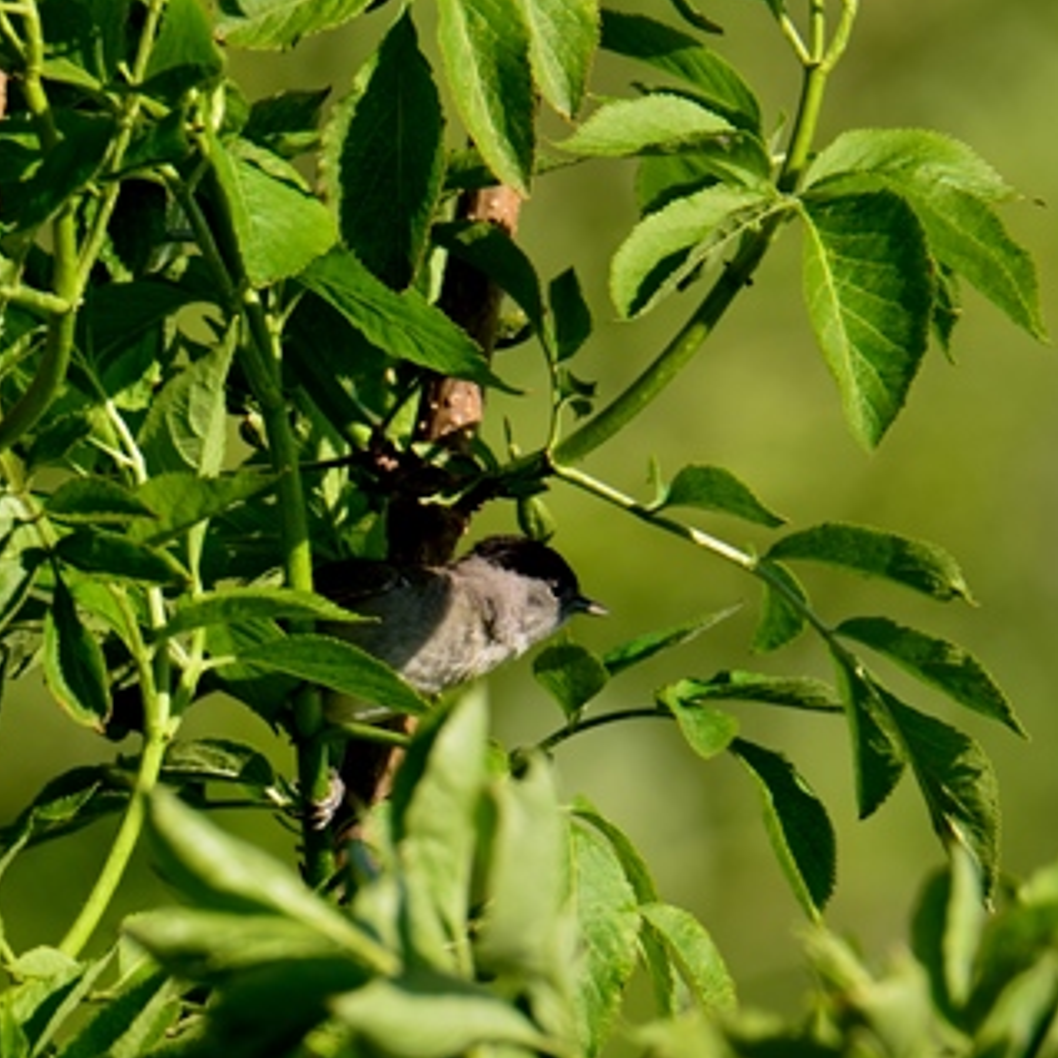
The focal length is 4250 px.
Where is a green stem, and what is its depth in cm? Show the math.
Pixel: (286, 499)
Edge pixels: (207, 154), (326, 877)
Span in the image = √((326 - 207)² + (877 - 154)²) = 733 px
Actual span ≈ 19.9 cm
Distance = focal length · actual span / span in the image = 4250 · 19.9 / 733 = 115.4 cm
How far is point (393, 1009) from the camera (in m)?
0.77
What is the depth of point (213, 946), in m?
0.79
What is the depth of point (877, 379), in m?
1.18
